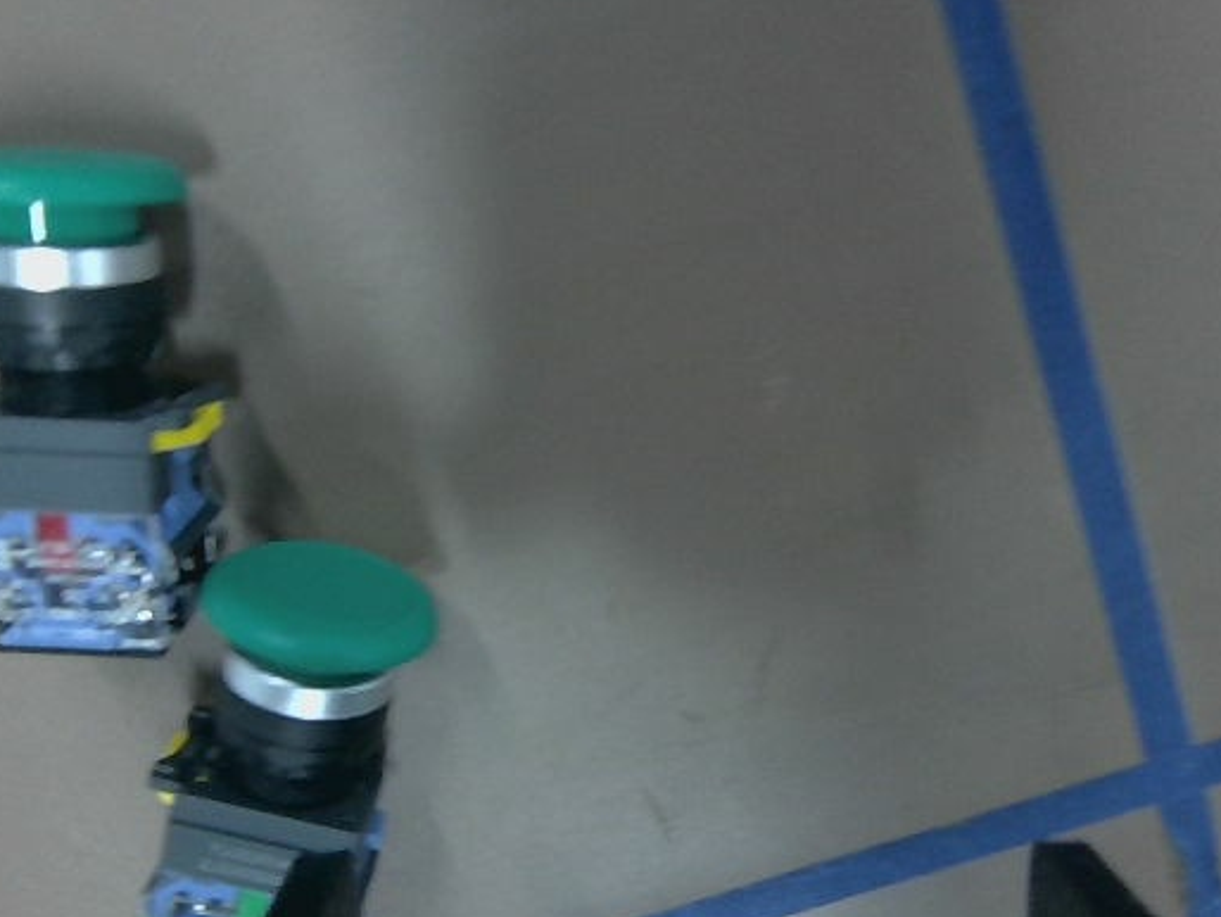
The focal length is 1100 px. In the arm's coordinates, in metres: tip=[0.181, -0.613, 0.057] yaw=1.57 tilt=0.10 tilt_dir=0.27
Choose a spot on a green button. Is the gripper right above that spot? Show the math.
Green button: at (319, 614)
Spot straight below the gripper: (656, 713)
Offset right in the picture ≈ -0.056 m
Offset up in the picture ≈ 0.032 m
Picture right, in the arm's axes = (cos(yaw), sin(yaw)) = (cos(1.57), sin(1.57)) = (0.001, 1.000)
Picture up, in the arm's axes = (-sin(yaw), cos(yaw)) = (-1.000, 0.001)
Move = offset right * picture right + offset up * picture up = -0.056 * (0.001, 1.000) + 0.032 * (-1.000, 0.001) = (-0.032, -0.056) m
New position = tip + move = (0.181, -0.613) + (-0.032, -0.056) = (0.149, -0.669) m
Length of the move = sqrt((-0.032)^2 + (-0.056)^2) = 0.064 m
Lined up (within 0.02 m)? 0.064 >= 0.02, so no
